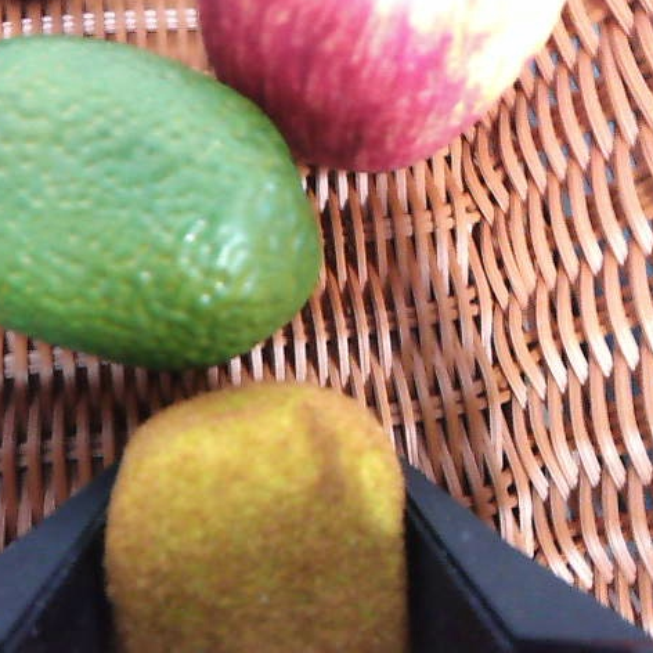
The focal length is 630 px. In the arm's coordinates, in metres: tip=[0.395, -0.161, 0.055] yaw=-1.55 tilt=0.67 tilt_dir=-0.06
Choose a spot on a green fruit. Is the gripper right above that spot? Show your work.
Green fruit: pixel (98, 195)
Going straight down, the gripper lands at: (263, 472)
Offset right in the image ~ -0.029 m
Offset up in the image ~ 0.042 m
Image right, in the arm's axes = (cos(yaw), sin(yaw)) = (cos(-1.55), sin(-1.55)) = (0.021, -1.000)
Image up, in the arm's axes = (-sin(yaw), cos(yaw)) = (1.000, 0.021)
Move = offset right * image right + offset up * image up = -0.029 * (0.021, -1.000) + 0.042 * (1.000, 0.021) = (0.041, 0.030) m
Target = tip + move = (0.395, -0.161) + (0.041, 0.030) = (0.436, -0.131) m
Length of the move = sqrt(0.041**2 + 0.030**2) = 0.051 m
Lined up (within 0.02 m)? 0.051 >= 0.02, so no
